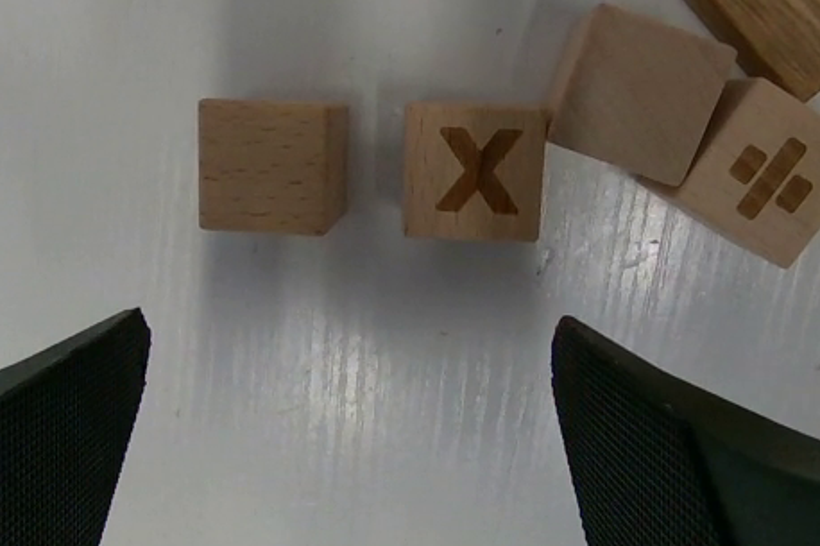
Which side of the image, left or right, is farther from the plain cube located at x=640, y=83?
Left
Reading the picture like a line of English text, which of the plain cube located at x=640, y=83 or the division-sign block located at x=776, y=170 would you reach last?
The division-sign block
